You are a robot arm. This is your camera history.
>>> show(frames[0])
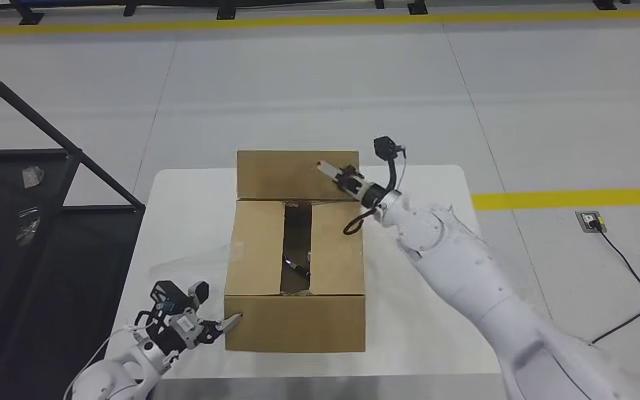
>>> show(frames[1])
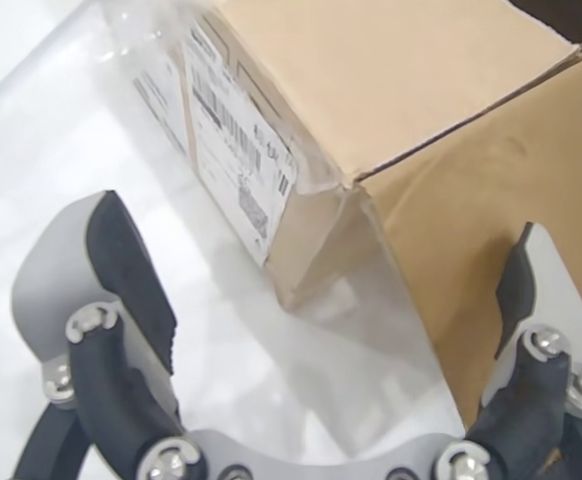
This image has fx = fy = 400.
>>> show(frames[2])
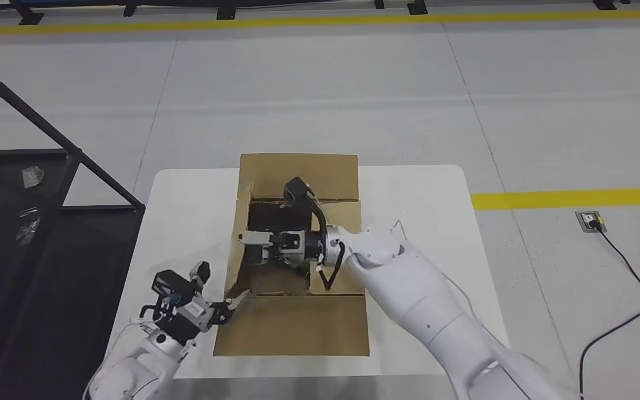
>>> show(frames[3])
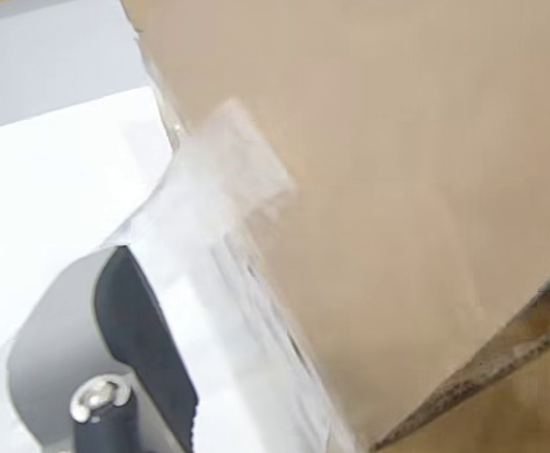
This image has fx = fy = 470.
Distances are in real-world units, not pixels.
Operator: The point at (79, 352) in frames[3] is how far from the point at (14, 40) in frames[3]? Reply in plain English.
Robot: As the crow flies, the point at (14, 40) in frames[3] to the point at (79, 352) in frames[3] is 197.8 cm.
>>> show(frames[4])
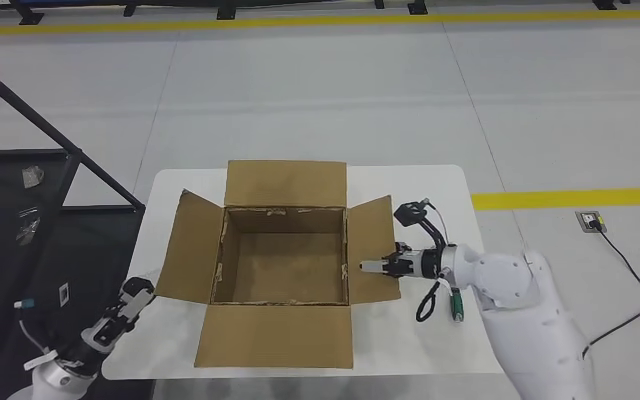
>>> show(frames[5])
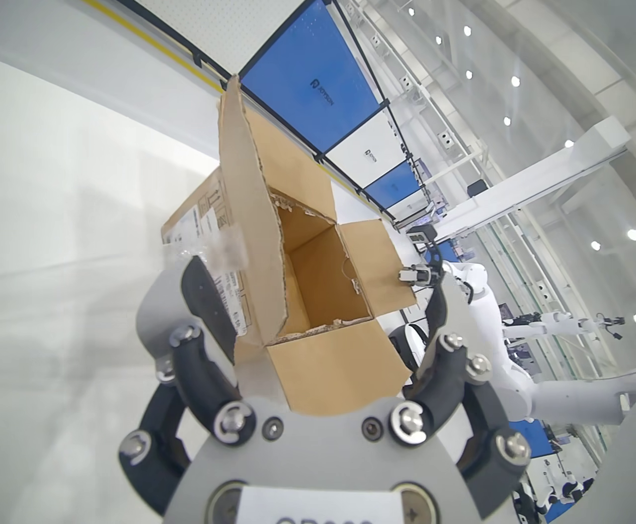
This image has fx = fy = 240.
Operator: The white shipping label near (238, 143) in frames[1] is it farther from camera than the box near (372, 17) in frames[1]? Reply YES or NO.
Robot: YES
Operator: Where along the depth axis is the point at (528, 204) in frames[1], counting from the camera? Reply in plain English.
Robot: The image puts the point at (528, 204) in frames[1] at a depth of 13.5 cm.
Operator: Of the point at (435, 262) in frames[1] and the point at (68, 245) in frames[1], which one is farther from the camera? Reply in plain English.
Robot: Looking at the point at (68, 245) in frames[1] and the point at (435, 262) in frames[1], the one further back is the point at (435, 262) in frames[1].
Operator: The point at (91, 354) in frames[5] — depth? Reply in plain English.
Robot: The depth at the point at (91, 354) in frames[5] is 24.3 cm.
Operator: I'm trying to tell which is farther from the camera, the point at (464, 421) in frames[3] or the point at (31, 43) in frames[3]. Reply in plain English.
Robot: Between the point at (464, 421) in frames[3] and the point at (31, 43) in frames[3], the more distant from the lens is the point at (31, 43) in frames[3].
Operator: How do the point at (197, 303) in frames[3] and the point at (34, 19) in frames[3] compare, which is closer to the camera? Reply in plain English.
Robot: The nearer to the camera, of the point at (197, 303) in frames[3] and the point at (34, 19) in frames[3], is the point at (197, 303) in frames[3].
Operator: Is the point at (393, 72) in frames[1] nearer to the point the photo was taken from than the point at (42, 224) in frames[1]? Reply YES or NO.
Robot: YES
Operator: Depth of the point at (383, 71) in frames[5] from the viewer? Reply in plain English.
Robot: The z-distance from the camera to the point at (383, 71) in frames[5] is 518.5 cm.
